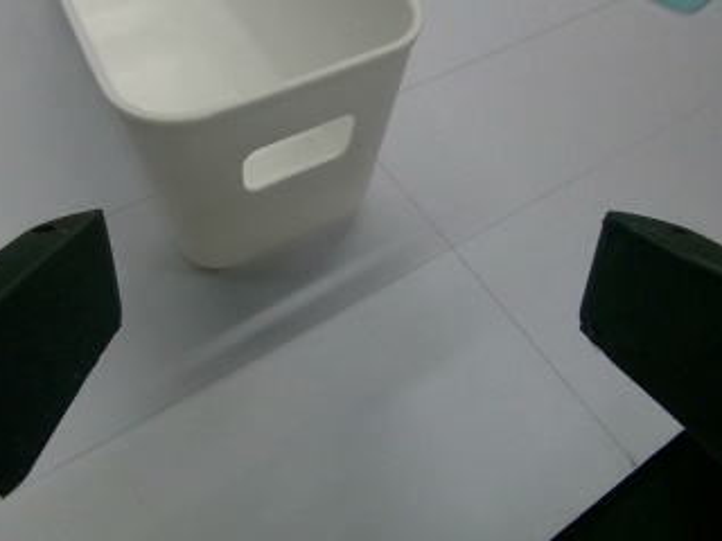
Q: Give me the range from the camera to point (73, 21). Answer in mm. Tell me briefly.
A: 134 mm, roughly.
Q: Give me the range from the camera to point (411, 397). Answer in mm. Tell me briefly.
A: 188 mm, roughly.
Q: Give me the range from the camera to point (418, 440). Answer in mm. Tell me briefly.
A: 181 mm, roughly.
